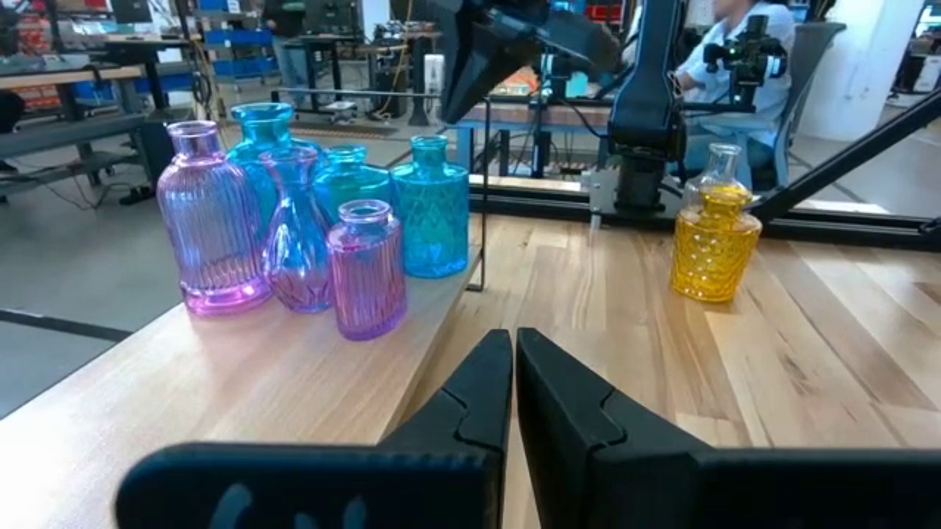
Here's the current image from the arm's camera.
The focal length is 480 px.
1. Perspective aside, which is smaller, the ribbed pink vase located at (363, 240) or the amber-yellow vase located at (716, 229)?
ribbed pink vase
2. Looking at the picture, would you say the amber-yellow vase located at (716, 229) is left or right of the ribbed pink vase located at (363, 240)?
right
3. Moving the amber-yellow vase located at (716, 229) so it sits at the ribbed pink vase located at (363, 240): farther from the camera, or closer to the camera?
closer
